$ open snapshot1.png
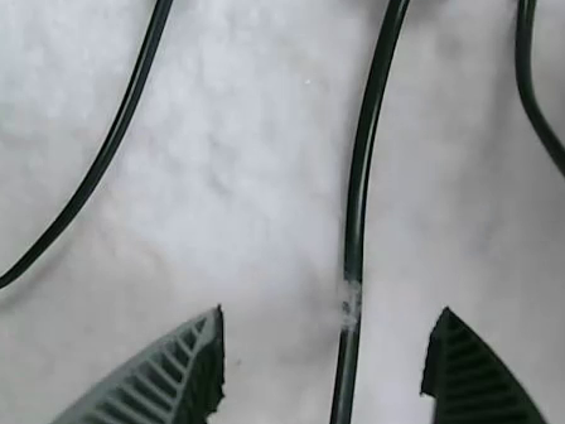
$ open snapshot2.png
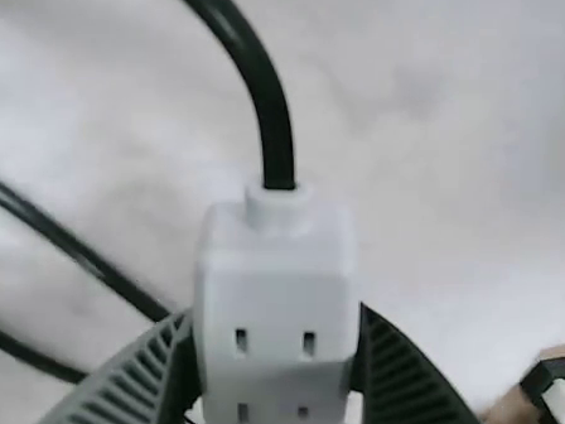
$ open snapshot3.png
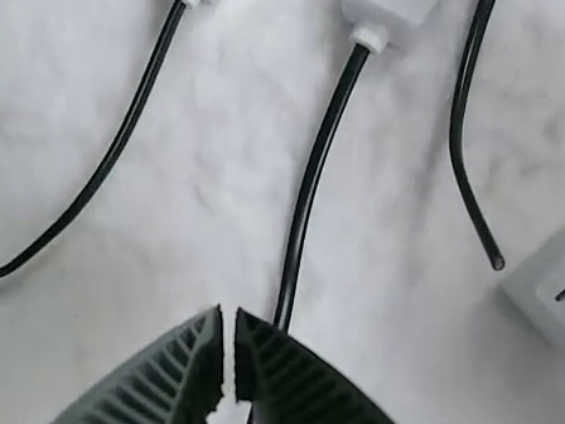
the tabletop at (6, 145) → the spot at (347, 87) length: 11.3 centimeters
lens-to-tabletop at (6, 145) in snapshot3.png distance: 18.6 centimeters
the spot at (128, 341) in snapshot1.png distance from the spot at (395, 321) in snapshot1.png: 7.3 centimeters
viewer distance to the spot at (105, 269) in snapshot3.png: 18.2 centimeters
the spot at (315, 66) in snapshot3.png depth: 18.0 centimeters
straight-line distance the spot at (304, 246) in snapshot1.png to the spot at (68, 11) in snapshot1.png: 9.9 centimeters
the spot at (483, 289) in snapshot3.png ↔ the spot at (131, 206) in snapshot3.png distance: 11.1 centimeters
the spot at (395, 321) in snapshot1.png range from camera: 14.8 centimeters
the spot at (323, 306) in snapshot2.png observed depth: 10.3 centimeters
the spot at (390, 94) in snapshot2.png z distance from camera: 14.2 centimeters
